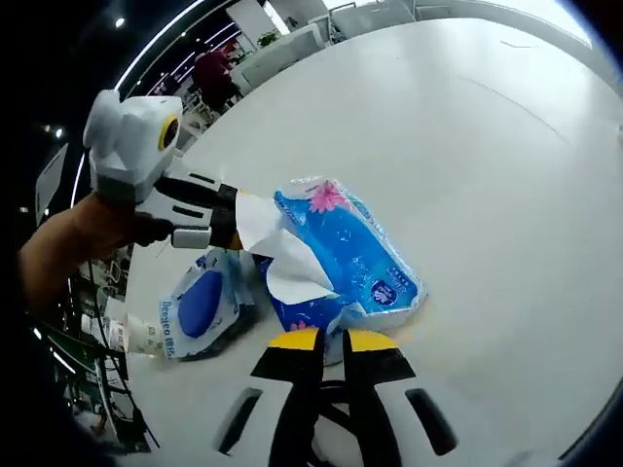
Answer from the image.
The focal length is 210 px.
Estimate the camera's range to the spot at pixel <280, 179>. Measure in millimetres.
275 mm

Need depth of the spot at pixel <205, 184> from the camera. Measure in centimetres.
15.3 cm

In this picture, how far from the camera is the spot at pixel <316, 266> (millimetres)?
131 mm

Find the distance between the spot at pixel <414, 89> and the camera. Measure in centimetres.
24.9 cm

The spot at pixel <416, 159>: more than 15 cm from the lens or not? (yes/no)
Yes

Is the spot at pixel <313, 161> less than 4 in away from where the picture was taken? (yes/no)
No

